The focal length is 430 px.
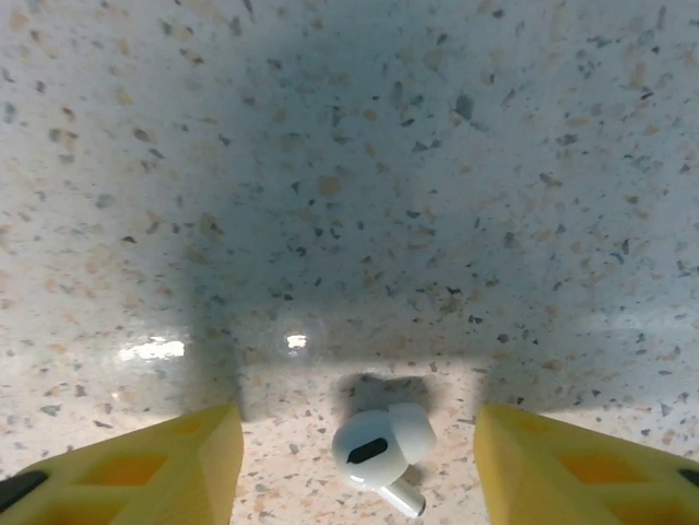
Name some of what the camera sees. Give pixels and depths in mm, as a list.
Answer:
- speckled bench [350, 164]: 77 mm

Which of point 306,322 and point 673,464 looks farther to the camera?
point 306,322

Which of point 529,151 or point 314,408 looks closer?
point 529,151

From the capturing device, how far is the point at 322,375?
0.094 m

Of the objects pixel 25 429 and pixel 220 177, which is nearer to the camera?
pixel 220 177

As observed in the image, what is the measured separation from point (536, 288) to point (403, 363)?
0.103 feet

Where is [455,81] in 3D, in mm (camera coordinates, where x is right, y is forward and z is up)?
(18, 71, 31)

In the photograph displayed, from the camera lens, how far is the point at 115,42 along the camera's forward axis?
0.070 metres

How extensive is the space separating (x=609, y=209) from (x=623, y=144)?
0.038ft

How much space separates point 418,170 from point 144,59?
50 millimetres

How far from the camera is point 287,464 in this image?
0.103 m

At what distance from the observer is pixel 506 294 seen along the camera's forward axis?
0.086 metres

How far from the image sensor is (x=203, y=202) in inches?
3.13

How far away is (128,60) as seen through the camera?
7.1 cm

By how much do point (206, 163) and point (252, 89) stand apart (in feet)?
0.051

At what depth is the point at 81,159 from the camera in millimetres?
77

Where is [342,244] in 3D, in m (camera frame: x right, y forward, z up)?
(-0.002, 0.082, 0.004)

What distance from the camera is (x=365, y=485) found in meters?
0.087
